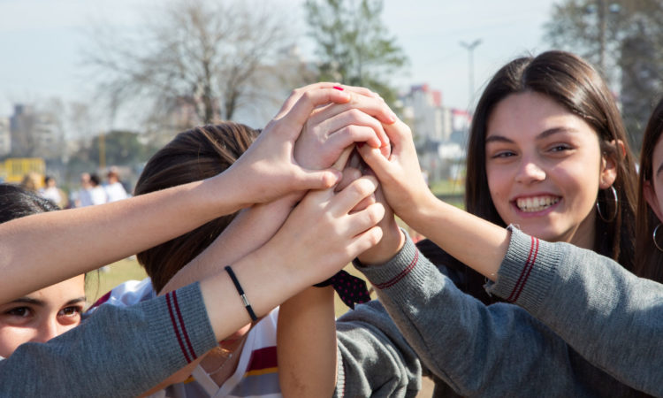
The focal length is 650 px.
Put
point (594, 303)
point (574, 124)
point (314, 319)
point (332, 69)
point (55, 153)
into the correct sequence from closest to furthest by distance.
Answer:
1. point (594, 303)
2. point (314, 319)
3. point (574, 124)
4. point (332, 69)
5. point (55, 153)

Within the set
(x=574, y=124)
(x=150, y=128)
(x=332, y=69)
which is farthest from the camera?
(x=332, y=69)

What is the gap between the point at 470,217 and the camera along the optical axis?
1546 millimetres

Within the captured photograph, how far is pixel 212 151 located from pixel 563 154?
1.14m

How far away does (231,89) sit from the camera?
27.7 meters

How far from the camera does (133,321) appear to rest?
1.23m

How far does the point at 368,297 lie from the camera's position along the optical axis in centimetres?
164

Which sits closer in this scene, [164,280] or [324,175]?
[324,175]

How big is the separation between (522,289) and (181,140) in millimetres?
1115

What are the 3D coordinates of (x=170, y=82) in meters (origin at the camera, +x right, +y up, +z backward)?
(-6.62, 4.77, -26.70)

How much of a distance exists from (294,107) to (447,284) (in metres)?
0.58

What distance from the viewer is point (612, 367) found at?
138cm

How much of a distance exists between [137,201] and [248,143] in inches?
27.2

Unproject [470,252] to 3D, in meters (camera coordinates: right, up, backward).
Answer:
(0.32, -0.12, -1.49)

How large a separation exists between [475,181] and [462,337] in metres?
1.03

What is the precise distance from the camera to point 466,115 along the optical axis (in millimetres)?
3182

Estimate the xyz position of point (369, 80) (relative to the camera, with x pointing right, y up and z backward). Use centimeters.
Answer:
(183, 580, -3178)

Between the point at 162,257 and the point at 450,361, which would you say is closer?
the point at 450,361

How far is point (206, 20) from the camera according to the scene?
2609 cm

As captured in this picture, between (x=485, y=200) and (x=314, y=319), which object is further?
(x=485, y=200)

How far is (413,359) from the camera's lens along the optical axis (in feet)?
6.37

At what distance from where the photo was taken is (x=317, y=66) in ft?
102

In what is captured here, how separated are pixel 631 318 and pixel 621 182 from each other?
1077mm
